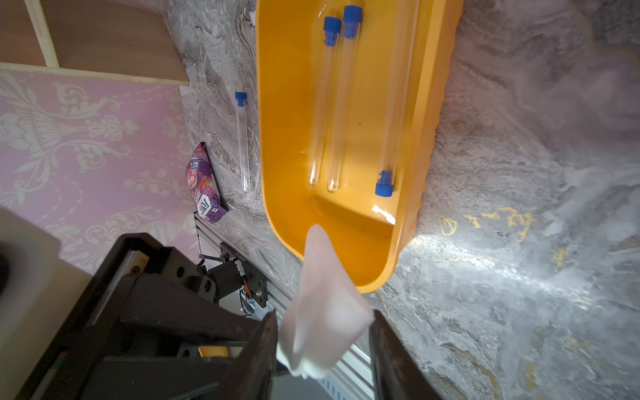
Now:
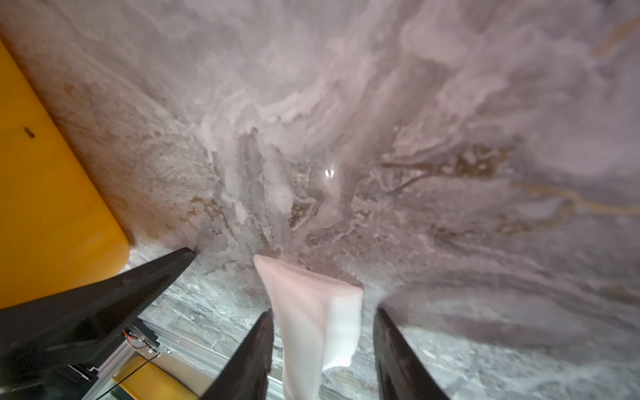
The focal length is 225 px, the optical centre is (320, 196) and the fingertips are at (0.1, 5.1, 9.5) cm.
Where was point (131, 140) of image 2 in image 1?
[483, 160]
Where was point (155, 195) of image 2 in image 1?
[458, 195]
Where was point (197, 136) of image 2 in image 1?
[566, 174]
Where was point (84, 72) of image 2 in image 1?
[490, 119]
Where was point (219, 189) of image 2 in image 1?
[548, 208]
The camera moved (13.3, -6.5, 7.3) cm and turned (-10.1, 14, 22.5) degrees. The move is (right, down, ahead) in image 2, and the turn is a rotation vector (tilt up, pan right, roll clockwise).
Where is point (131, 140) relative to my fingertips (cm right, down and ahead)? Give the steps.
Match in image 1: (483, 160)
Lens distortion: small
Without the rotation = (483, 160) rotated by (10.1, -14, -22.5) degrees = (388, 79)
Disparity in x = 388 - 131 = 257 px
Pixels from centre = 388 - 320 = 68 px
Depth = (focal length * move right - pixels from centre * move ahead) / disparity = (225 * 13.3 - 68 * 7.3) / 257 = (2992.5 - 496.4) / 257 = 2496.1 / 257 = 9.7 cm
Right of the camera ≈ -8.2 cm
Down from the camera ≈ -2.2 cm
Offset = (right, down, depth) - fingertips = (-8.2, -2.2, 9.7) - (0.1, 5.1, 9.5) = (-8.3, -7.3, 0.2) cm
Between the fingers? no
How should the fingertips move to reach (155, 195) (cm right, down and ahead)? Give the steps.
Match in image 1: (458, 195)
Lens distortion: small
Without the rotation = (458, 195) rotated by (10.1, -14, -22.5) degrees = (378, 119)
Disparity in x = 378 - 155 = 223 px
Pixels from centre = 378 - 320 = 58 px
Depth = (focal length * move right - pixels from centre * move ahead) / disparity = (225 * 13.3 - 58 * 7.3) / 223 = (2992.5 - 423.4) / 223 = 2569.1 / 223 = 11.5 cm
Right of the camera = (x - centre x) * depth / focal length = (155 - 320) * 11.5 / 225 = -8.4 cm
Down from the camera = (y - centre y) * depth / focal length = (195 - 196) * 11.5 / 225 = -0.1 cm
Offset = (right, down, depth) - fingertips = (-8.4, -0.1, 11.5) - (0.1, 5.1, 9.5) = (-8.5, -5.2, 2.0) cm
Between the fingers? no
